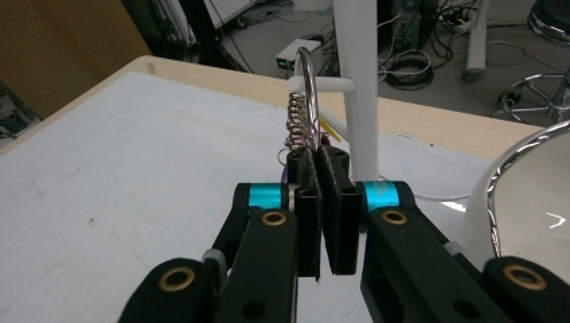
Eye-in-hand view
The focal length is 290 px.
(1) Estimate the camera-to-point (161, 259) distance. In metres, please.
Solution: About 0.28 metres.
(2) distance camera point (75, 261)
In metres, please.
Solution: I'd say 0.30 metres.
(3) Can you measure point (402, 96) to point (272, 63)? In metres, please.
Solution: Roughly 0.79 metres in a straight line.
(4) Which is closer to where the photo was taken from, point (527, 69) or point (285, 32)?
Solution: Going with point (527, 69).
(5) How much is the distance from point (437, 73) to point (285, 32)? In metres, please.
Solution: I'd say 1.04 metres.
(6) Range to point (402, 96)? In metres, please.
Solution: I'd estimate 1.41 metres.
